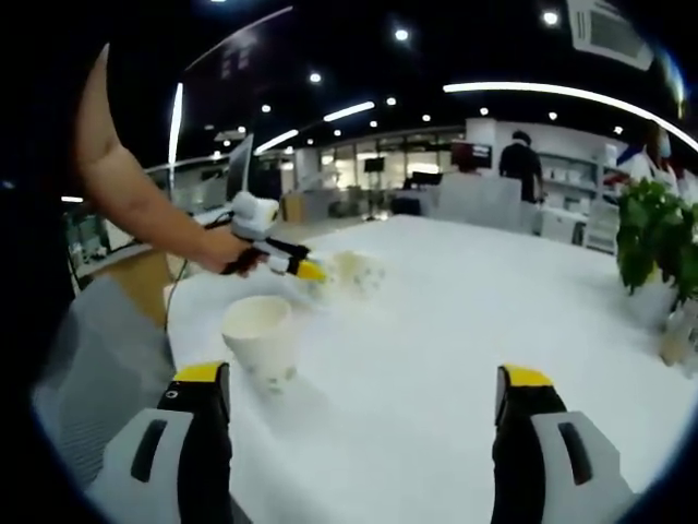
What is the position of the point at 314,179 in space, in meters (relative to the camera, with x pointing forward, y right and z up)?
(5.631, -1.183, 2.225)

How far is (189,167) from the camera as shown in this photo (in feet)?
15.703

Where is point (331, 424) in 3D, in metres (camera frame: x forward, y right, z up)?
(0.185, -0.028, -0.153)

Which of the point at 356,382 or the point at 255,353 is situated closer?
the point at 255,353

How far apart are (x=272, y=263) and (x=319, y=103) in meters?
4.911

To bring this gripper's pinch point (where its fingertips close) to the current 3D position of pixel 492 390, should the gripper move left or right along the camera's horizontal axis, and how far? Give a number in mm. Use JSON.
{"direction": "right", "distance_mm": 137}

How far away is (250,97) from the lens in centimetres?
53.1

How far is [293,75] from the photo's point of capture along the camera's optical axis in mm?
2666

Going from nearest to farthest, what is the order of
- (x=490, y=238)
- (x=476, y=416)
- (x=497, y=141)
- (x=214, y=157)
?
(x=476, y=416) → (x=490, y=238) → (x=497, y=141) → (x=214, y=157)

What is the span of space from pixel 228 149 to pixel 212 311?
6.717 m

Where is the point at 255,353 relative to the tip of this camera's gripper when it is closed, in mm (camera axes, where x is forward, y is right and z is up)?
(47, -102, -20)

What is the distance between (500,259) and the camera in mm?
590

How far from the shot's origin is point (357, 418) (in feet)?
0.627

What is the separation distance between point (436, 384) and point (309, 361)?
158 mm

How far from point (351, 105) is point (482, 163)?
3.170m

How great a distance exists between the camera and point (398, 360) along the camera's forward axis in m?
0.269

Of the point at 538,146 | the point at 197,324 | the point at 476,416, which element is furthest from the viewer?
the point at 538,146

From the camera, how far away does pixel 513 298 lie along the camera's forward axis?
0.380m

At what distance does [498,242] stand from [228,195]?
1.087 m

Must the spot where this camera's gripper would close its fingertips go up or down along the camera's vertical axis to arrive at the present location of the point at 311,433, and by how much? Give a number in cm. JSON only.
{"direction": "down", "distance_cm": 10.4}

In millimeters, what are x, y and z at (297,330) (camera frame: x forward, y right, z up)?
(336, -97, -99)

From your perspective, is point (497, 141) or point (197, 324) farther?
point (497, 141)

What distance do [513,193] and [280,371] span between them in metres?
1.166

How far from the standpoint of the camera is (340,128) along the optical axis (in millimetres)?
5165

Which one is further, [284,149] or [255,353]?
[284,149]

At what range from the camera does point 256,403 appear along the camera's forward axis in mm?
202

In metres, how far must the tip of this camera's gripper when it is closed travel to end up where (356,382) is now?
0.136
